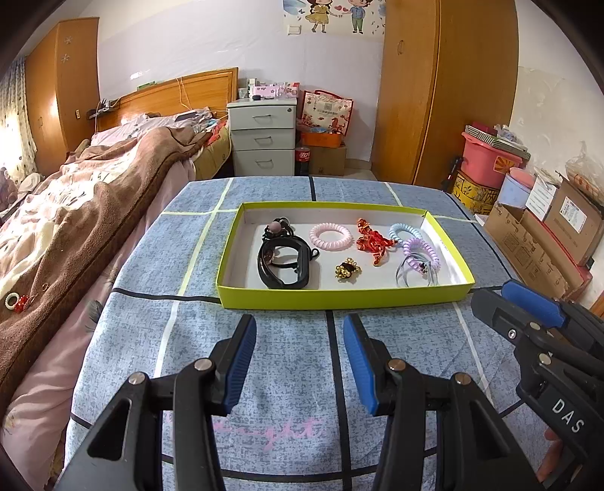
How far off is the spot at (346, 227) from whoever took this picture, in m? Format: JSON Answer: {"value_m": 0.321}
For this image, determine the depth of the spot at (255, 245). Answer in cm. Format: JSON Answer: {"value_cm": 28.8}
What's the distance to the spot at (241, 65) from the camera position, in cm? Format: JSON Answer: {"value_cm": 122.6}
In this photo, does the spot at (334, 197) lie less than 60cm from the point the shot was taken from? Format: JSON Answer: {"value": true}
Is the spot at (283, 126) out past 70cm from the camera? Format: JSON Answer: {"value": true}
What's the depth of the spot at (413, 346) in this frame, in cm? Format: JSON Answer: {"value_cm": 19.2}
